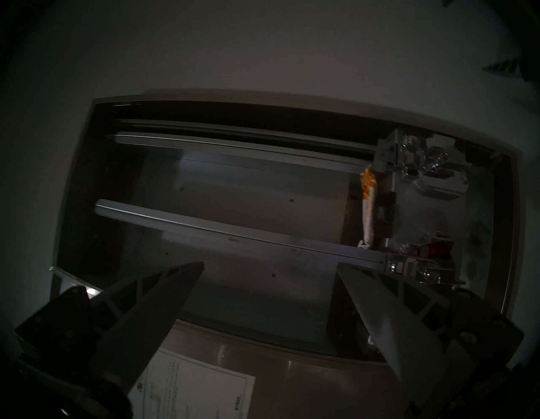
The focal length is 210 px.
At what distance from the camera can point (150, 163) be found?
0.370 metres

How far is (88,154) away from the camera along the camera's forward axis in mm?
292

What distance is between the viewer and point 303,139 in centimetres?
25.9

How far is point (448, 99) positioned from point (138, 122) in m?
0.495

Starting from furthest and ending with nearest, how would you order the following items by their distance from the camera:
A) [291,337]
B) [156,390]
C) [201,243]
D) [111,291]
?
[201,243] > [291,337] > [156,390] > [111,291]

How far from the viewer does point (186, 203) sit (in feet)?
1.152

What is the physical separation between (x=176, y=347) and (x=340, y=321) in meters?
0.223

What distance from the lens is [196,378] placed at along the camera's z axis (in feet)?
0.714

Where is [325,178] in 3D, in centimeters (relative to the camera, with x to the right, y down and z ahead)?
(9.1, -5.1, 33.1)

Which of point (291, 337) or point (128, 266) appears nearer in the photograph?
point (291, 337)

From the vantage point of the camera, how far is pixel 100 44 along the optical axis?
416mm

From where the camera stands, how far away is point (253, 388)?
211 millimetres

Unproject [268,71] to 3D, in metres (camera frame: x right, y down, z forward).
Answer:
(-0.001, -0.223, 0.311)

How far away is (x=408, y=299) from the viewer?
73 millimetres

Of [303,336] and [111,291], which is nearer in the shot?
[111,291]

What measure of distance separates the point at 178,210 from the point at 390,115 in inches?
13.60

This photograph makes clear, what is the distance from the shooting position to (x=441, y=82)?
273 mm

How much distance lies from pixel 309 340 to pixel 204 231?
227 mm

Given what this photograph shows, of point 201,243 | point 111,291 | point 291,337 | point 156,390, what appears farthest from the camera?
point 201,243

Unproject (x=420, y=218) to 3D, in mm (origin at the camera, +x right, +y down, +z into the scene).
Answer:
(173, 9, 219)

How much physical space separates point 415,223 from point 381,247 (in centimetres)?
4.8

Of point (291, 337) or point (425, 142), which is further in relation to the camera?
point (291, 337)

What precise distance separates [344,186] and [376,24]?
12.22 inches
